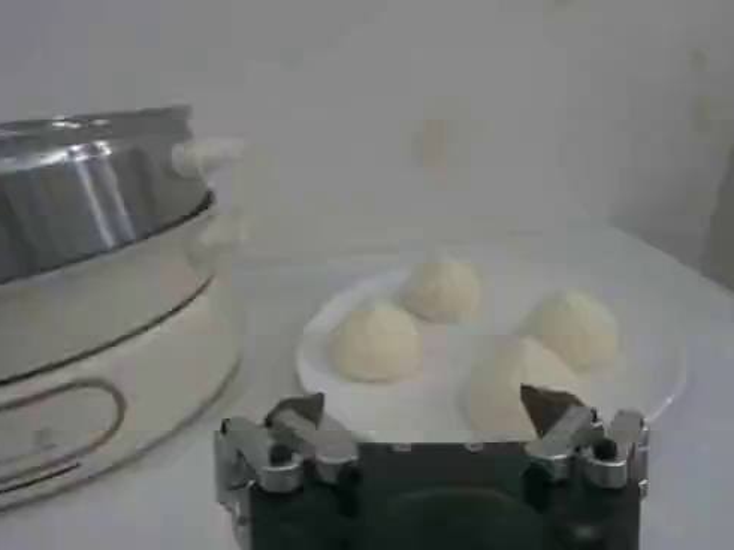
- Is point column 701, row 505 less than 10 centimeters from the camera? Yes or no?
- no
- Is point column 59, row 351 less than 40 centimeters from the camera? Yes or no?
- yes
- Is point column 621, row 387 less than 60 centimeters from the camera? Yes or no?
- yes
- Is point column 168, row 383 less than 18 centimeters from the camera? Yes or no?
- no
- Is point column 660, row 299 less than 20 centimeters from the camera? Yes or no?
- no
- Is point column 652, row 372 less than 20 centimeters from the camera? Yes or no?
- no
